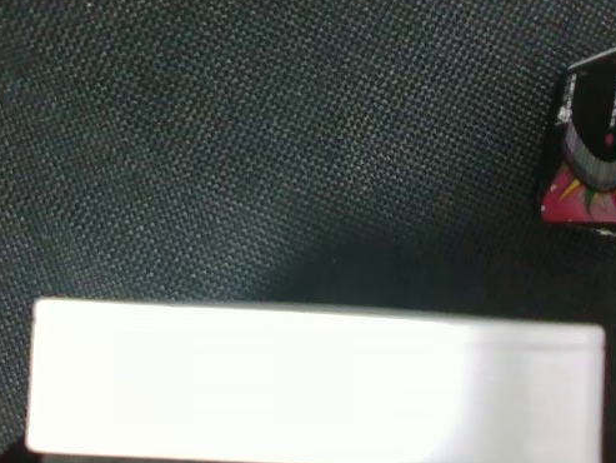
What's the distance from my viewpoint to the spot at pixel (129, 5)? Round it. 0.18 metres
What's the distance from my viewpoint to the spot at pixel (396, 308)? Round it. 0.19 metres
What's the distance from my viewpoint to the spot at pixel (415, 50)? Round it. 0.19 metres
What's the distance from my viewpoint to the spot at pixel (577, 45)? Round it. 0.20 metres
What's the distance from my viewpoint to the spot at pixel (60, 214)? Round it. 0.18 metres
